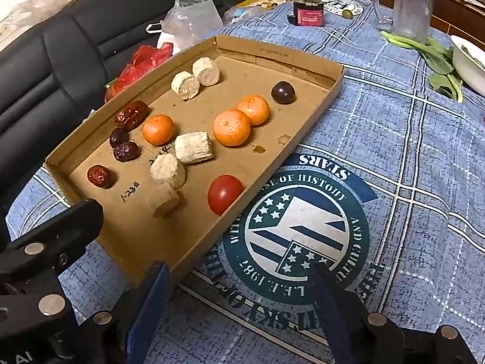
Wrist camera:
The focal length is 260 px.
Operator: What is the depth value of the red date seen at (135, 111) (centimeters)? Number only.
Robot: 28.0
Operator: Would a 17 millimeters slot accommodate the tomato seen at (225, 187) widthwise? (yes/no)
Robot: no
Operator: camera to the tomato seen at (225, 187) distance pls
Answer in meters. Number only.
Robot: 0.199
